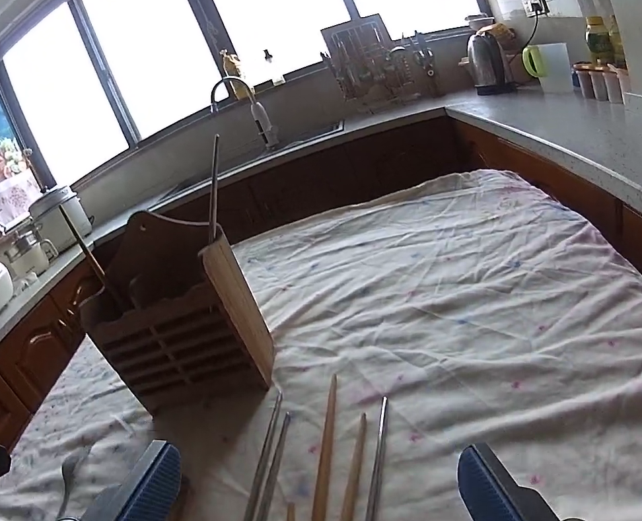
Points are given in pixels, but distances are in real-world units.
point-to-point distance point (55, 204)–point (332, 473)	195 cm.
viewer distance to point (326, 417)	30 cm.
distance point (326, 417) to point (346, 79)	154 cm.
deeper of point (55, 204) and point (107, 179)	Point (107, 179).
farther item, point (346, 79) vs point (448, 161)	Point (346, 79).
